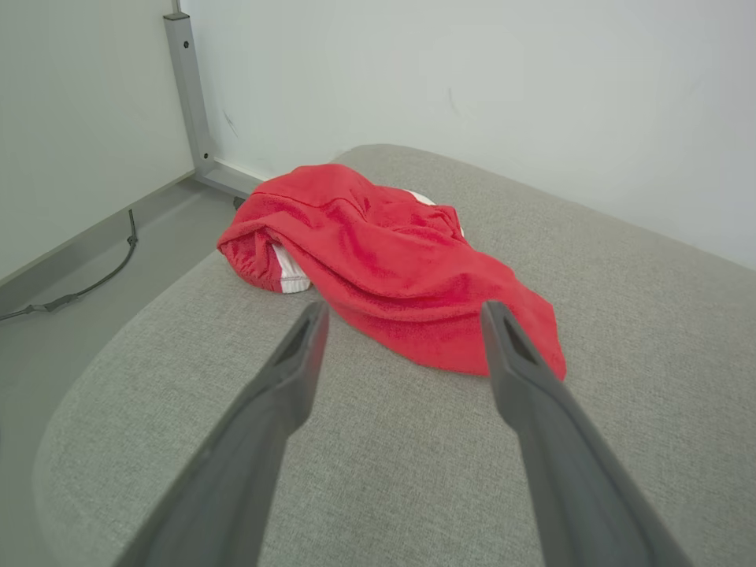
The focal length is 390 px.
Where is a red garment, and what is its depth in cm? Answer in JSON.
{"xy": [386, 257], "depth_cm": 26.9}
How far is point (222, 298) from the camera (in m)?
0.287
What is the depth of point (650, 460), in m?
0.235
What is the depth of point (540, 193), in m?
0.469
